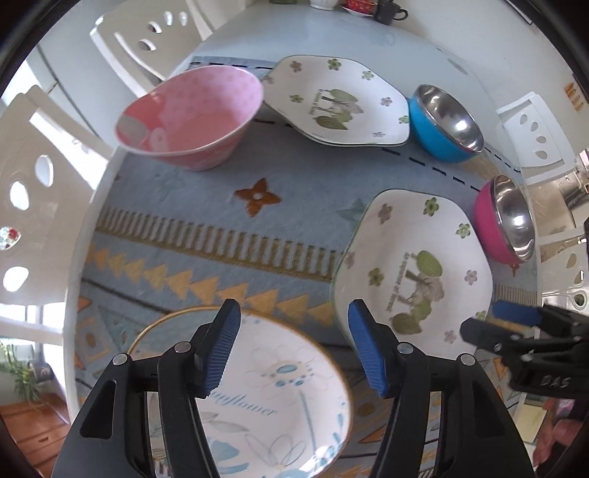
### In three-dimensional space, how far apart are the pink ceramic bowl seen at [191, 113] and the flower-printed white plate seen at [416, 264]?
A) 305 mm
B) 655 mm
A

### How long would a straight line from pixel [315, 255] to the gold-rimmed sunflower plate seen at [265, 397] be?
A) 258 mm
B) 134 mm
B

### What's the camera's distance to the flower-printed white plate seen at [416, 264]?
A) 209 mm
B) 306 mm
A

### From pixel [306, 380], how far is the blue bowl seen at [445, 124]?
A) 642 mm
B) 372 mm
B

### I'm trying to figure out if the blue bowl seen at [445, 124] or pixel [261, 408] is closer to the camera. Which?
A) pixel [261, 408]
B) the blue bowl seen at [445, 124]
A

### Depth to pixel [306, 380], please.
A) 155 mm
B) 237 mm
A

